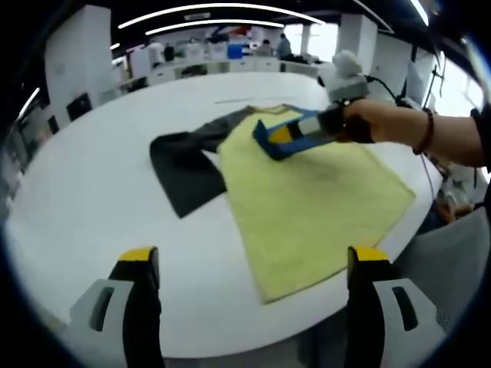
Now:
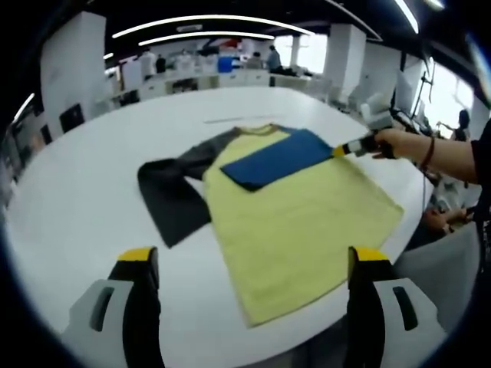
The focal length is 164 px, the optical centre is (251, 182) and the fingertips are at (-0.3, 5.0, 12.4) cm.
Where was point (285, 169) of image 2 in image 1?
[298, 145]
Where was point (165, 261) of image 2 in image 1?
[176, 232]
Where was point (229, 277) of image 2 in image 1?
[243, 248]
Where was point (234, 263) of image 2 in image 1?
[248, 234]
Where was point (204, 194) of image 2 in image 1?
[219, 165]
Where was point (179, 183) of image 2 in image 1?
[194, 154]
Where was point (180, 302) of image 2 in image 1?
[191, 276]
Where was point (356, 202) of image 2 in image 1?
[367, 181]
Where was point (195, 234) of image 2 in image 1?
[208, 204]
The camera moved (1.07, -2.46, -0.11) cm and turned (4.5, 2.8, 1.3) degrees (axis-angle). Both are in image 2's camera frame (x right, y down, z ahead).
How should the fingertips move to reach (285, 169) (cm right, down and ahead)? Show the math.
Same point in image 1: (298, 145)
Lens distortion: too large to triangulate
Depth by eye ≈ 32.6 cm
Right of the camera = (x − centre x) × depth ÷ focal length = (285 − 251) × 32.6 ÷ 164 = 6.8 cm
Down from the camera = (y − centre y) × depth ÷ focal length = (169 − 182) × 32.6 ÷ 164 = -2.6 cm
From the fingertips = (right, down, depth) − fingertips = (6.8, -2.6, 32.6) − (-0.3, 5.0, 12.4) = (7.1, -7.6, 20.2) cm
Between the fingers? no
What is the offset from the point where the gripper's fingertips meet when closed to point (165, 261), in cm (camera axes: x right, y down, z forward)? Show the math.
Same point in image 1: (176, 232)
Lens distortion: too large to triangulate
Depth by eye ≈ 17.7 cm
Right of the camera ≈ -11.5 cm
Down from the camera ≈ 10.5 cm
From the fingertips = (right, down, depth) − fingertips = (-11.5, 10.5, 17.7) − (-0.3, 5.0, 12.4) = (-11.2, 5.5, 5.3) cm
Between the fingers? no
